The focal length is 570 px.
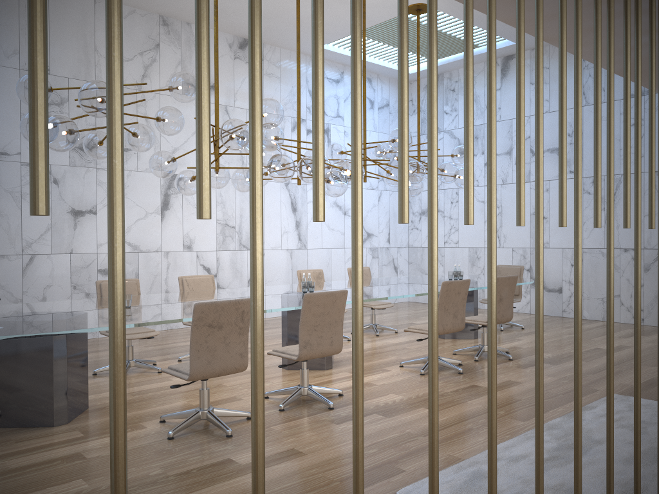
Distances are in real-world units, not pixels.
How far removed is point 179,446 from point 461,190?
9204 mm

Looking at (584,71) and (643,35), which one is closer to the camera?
(643,35)

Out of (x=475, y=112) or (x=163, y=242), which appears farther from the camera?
(x=475, y=112)

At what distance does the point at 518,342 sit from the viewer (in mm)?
7860

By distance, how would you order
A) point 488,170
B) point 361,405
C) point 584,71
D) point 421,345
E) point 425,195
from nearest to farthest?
point 361,405, point 488,170, point 421,345, point 584,71, point 425,195

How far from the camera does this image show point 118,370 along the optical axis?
803mm

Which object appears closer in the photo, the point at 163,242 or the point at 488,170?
the point at 488,170

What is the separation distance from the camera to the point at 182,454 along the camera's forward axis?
3.82 meters

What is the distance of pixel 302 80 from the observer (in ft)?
35.9

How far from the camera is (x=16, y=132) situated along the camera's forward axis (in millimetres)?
7664

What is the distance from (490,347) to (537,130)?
0.63 meters

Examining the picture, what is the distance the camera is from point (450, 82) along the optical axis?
1213 centimetres

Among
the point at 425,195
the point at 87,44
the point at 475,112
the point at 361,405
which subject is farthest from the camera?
the point at 425,195

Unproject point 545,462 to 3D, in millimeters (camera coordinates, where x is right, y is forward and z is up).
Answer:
(1354, 3579, -1354)

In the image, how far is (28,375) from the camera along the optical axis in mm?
4382

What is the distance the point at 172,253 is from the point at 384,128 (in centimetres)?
567

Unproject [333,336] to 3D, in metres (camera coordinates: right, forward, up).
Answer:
(0.03, 4.96, -0.77)

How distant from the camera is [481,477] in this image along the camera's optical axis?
132 inches

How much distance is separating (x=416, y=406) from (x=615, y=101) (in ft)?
24.1

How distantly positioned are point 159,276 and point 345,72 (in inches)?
225

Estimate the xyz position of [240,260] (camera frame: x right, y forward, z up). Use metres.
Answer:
(-1.57, 10.04, -0.23)

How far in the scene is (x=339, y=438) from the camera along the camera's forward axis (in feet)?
13.5

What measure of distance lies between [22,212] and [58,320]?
4126 mm
